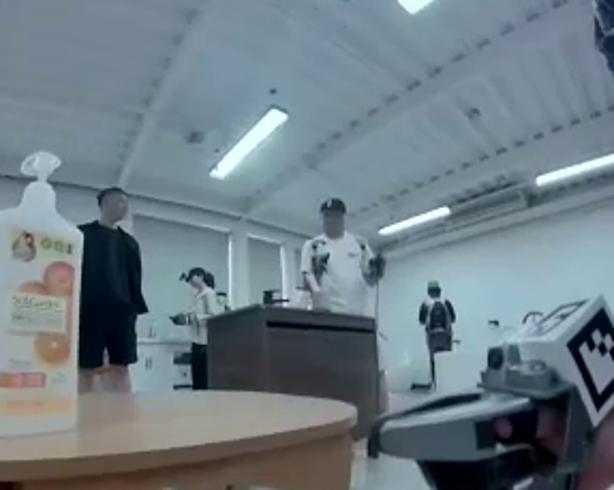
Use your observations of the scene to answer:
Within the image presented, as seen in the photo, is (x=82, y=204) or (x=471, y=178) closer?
(x=82, y=204)

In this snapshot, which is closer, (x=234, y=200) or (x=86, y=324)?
(x=86, y=324)

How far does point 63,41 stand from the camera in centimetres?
194.0

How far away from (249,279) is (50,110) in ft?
11.391

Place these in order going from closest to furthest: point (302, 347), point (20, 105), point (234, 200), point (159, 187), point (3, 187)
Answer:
point (302, 347), point (20, 105), point (3, 187), point (159, 187), point (234, 200)

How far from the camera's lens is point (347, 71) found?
9.557ft

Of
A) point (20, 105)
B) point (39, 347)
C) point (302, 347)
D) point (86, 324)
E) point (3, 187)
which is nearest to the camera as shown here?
point (39, 347)

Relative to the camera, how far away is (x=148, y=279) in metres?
3.815

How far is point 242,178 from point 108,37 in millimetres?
2484

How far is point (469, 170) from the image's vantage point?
4.426m

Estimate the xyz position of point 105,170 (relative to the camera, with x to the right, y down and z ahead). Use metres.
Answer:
(-2.407, -1.060, 3.573)

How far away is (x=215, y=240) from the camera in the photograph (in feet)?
15.651

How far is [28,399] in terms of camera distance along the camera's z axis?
0.190m

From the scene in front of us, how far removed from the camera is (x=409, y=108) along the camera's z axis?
10.370 feet

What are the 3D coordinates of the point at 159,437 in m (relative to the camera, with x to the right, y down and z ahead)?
(-0.129, 0.176, 0.238)

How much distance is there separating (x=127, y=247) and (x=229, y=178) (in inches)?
100.92

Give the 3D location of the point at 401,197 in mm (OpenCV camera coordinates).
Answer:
(1404, -715, 5108)

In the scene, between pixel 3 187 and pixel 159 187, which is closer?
pixel 3 187

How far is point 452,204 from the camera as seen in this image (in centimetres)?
516.7

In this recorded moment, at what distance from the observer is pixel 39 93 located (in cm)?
226.0

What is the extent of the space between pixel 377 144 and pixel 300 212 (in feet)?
6.067

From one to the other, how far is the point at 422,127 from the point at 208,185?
2694mm

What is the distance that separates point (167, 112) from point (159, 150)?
2.129 feet
